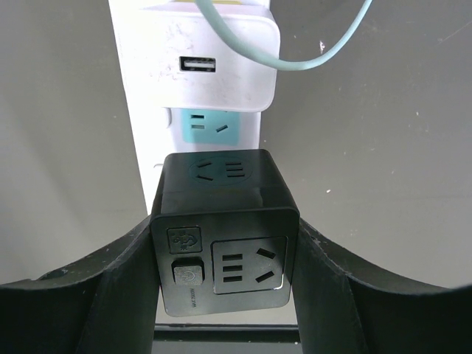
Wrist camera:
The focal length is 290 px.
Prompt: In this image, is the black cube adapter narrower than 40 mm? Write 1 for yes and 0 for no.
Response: 0

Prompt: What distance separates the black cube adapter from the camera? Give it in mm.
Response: around 109 mm

